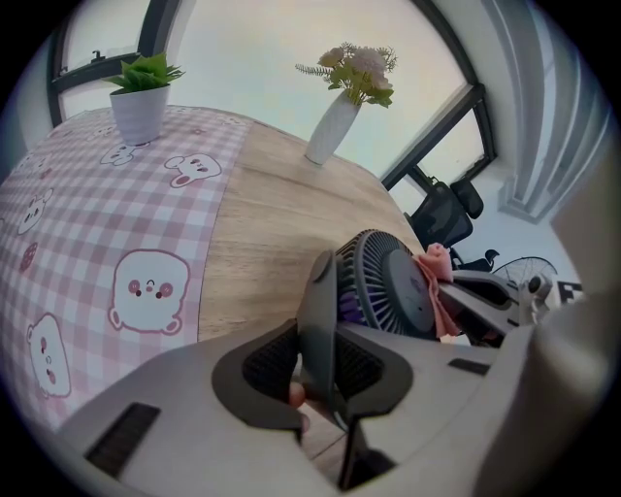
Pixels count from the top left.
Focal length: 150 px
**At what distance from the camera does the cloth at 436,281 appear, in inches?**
Around 4.8 in.

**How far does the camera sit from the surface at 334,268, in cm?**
About 11.8 cm.

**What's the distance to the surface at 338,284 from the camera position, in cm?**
Approximately 11.6 cm.

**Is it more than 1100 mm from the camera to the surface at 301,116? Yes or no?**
No

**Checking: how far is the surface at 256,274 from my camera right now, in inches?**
Depth: 5.7 in.

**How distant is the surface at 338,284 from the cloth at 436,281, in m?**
roughly 0.109 m

